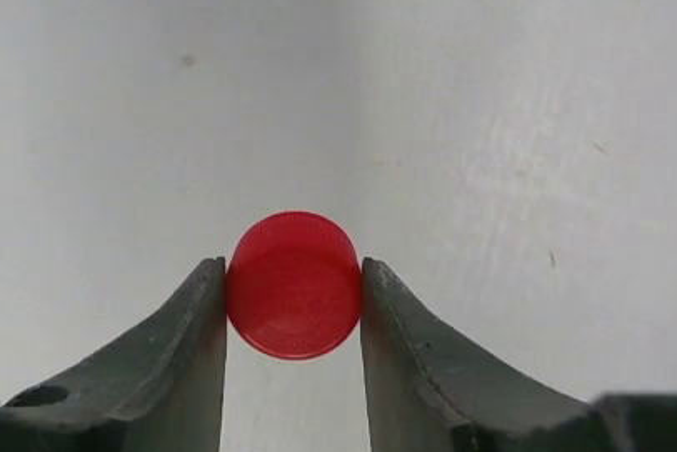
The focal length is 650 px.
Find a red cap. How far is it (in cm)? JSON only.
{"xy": [295, 269], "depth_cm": 13.7}
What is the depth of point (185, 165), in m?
0.24
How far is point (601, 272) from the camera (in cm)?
23.4
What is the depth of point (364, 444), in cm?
26.7
